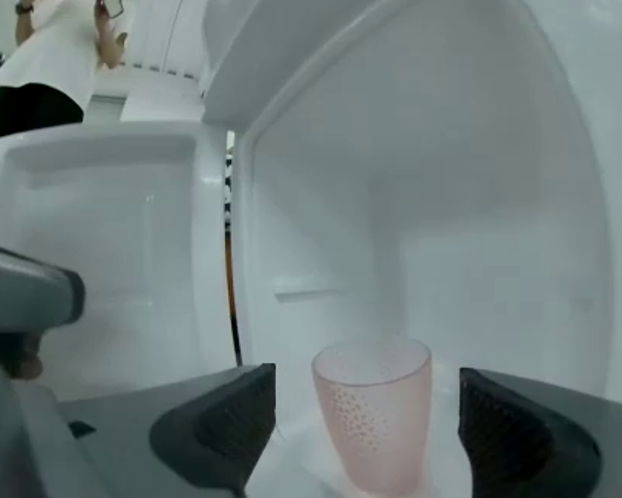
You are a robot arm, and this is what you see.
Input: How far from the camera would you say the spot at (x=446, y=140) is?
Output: 19.5 cm
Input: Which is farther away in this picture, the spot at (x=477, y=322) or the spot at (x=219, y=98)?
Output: The spot at (x=219, y=98)
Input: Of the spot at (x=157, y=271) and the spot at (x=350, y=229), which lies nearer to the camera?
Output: The spot at (x=157, y=271)
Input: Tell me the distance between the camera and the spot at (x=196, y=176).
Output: 22.7 cm
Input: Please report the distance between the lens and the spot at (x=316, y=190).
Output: 27.2 cm
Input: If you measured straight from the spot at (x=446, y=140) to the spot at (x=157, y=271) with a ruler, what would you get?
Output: 32.6 cm
